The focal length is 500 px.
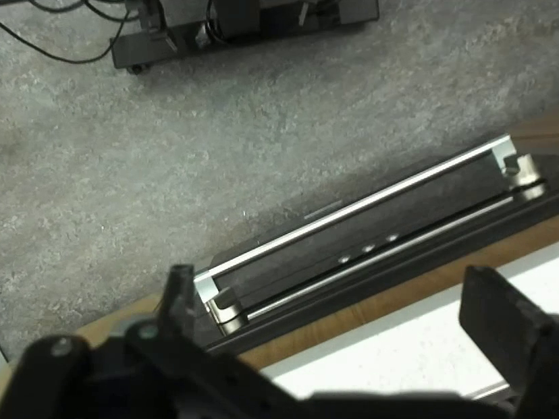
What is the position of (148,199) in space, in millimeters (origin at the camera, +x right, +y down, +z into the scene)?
(-337, -26, 1249)

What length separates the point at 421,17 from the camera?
119.5 centimetres

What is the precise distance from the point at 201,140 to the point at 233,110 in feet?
0.35

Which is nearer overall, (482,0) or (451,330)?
(451,330)

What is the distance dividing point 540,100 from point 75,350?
132.0 centimetres

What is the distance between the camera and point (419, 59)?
3.944 feet

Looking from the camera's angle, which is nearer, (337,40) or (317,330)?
(317,330)

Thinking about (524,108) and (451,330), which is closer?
(451,330)

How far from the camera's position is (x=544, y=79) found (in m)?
1.22

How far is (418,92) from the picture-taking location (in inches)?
47.59

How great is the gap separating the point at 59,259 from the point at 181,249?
34.5 centimetres

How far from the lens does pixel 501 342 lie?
0.459ft

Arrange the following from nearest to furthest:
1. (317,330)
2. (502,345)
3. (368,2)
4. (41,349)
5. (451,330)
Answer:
(41,349) → (502,345) → (451,330) → (317,330) → (368,2)

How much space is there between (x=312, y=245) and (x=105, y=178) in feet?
2.58

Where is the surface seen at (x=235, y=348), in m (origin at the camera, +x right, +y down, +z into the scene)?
(-0.045, 0.143, 0.504)

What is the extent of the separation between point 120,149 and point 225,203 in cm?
30.4

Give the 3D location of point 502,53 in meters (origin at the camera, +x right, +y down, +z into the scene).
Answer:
(0.510, -0.360, 1.208)

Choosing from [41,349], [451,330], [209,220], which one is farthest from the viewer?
[209,220]

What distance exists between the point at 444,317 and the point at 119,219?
1.05 meters

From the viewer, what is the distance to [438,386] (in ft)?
1.22

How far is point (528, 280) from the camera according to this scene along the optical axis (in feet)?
1.20

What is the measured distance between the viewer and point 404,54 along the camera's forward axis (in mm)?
1201

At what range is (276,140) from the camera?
3.993ft
